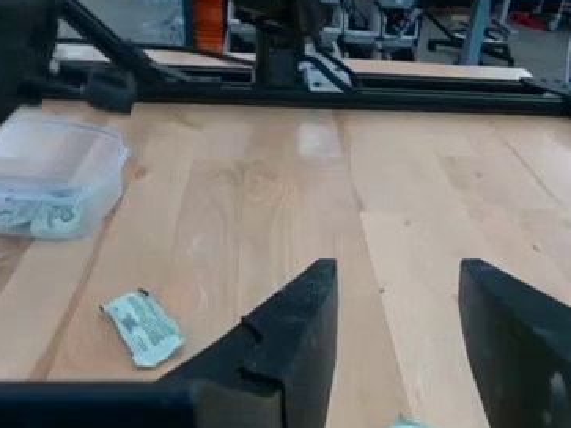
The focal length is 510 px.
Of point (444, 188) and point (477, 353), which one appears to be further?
point (444, 188)

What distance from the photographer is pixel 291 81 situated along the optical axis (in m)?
0.571

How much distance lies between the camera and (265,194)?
1.399ft

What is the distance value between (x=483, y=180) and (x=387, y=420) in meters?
0.276

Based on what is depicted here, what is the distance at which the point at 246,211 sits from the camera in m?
0.406

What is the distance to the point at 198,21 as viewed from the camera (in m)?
2.426

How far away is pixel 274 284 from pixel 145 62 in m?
0.333

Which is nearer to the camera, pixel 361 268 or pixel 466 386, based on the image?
pixel 466 386

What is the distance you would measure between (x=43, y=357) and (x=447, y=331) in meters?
0.228

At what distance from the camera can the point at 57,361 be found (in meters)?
0.287

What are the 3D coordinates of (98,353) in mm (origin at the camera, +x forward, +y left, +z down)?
(292, 100, 75)

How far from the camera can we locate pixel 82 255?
35.8 cm

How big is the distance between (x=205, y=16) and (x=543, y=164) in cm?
218.9

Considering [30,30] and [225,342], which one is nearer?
[225,342]

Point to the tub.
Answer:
[7,173]

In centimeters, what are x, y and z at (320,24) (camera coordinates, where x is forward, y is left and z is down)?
(53.8, -3.8, -20.4)

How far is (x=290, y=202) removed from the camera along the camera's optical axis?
418mm

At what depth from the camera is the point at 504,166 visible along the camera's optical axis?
0.481m
